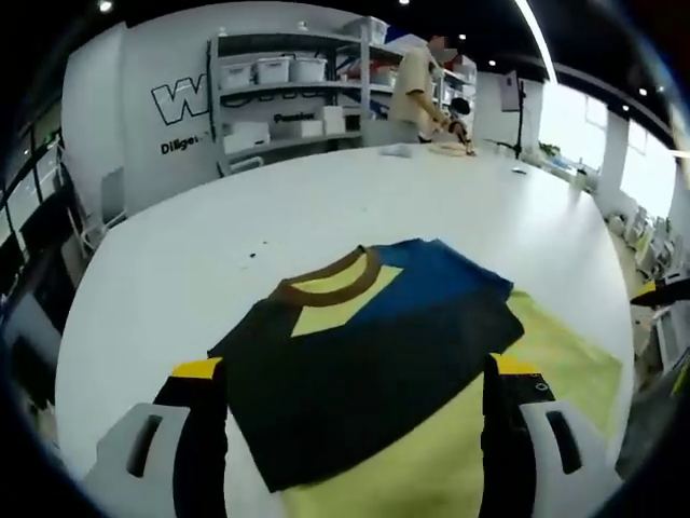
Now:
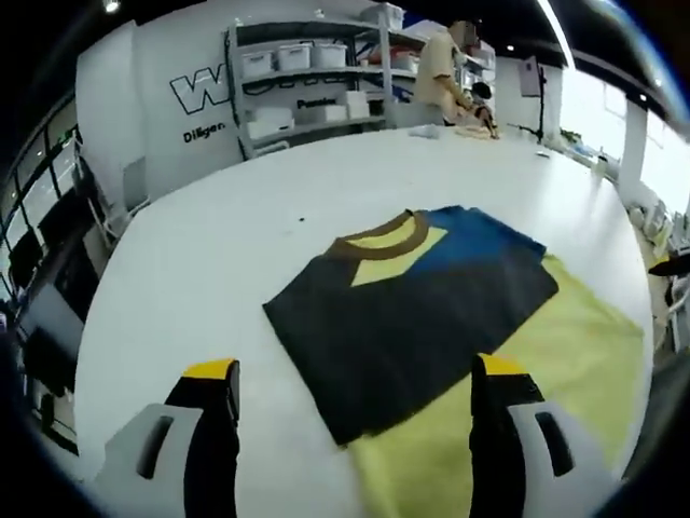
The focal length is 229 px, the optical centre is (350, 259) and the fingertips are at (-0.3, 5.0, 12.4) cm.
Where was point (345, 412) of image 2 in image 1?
[280, 461]
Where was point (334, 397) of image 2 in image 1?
[268, 448]
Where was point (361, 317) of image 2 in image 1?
[298, 371]
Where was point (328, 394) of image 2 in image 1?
[262, 445]
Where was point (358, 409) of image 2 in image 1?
[295, 458]
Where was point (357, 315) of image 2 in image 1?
[294, 368]
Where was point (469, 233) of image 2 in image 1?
[426, 271]
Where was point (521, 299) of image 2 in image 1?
[480, 347]
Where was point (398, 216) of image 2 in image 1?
[350, 253]
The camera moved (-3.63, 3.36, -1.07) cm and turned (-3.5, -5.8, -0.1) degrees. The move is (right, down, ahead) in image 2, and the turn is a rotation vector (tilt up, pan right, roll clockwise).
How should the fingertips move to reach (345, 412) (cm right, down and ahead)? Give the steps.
Same point in image 1: (280, 461)
Lens distortion: too large to triangulate
Depth: about 13.1 cm
Right of the camera: about -0.3 cm
Down from the camera: about 10.4 cm
From the fingertips = (right, down, depth) - fingertips = (-0.3, 10.4, 13.1) - (-0.3, 5.0, 12.4) = (0.0, 5.4, 0.7) cm
Would closing now pinch that exact spot? no
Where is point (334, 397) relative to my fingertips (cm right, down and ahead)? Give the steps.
Same point in image 1: (268, 448)
Lens distortion: too large to triangulate
Depth: about 14.0 cm
Right of the camera: about -1.1 cm
Down from the camera: about 9.7 cm
From the fingertips = (right, down, depth) - fingertips = (-1.1, 9.7, 14.0) - (-0.3, 5.0, 12.4) = (-0.8, 4.7, 1.6) cm
Would closing now pinch that exact spot? no
